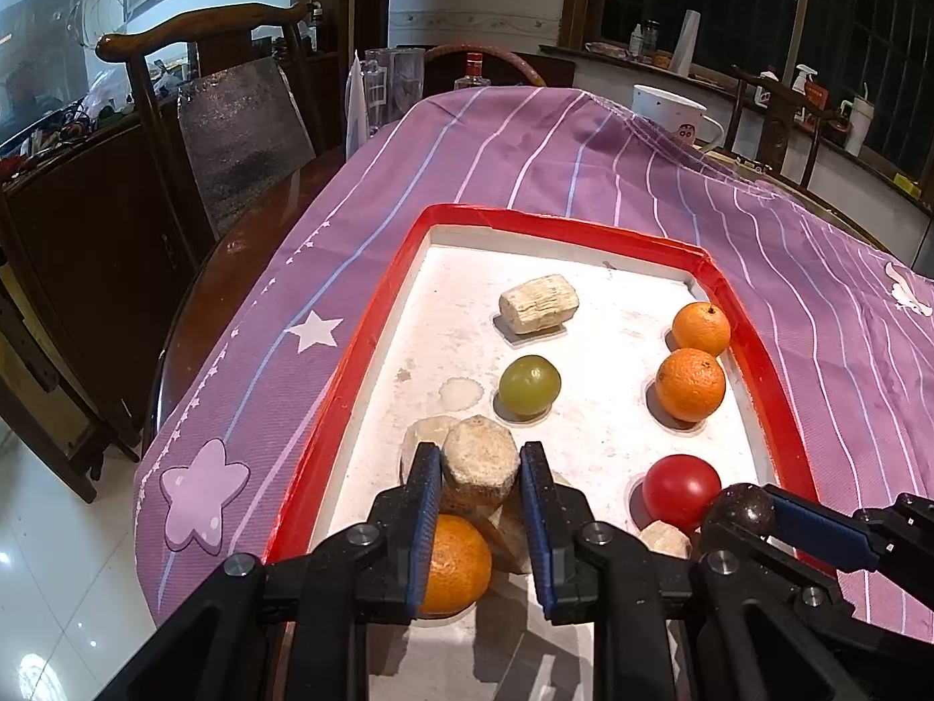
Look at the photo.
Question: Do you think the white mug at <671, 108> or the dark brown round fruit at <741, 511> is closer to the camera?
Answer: The dark brown round fruit.

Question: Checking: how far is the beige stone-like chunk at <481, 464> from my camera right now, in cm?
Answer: About 11.0 cm.

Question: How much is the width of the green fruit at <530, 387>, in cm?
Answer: About 2.7 cm.

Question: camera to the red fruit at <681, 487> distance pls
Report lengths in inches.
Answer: About 5.3 in.

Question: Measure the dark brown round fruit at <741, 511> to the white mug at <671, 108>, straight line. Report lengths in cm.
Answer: About 47.7 cm.

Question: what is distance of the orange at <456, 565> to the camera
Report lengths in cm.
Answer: About 11.1 cm.

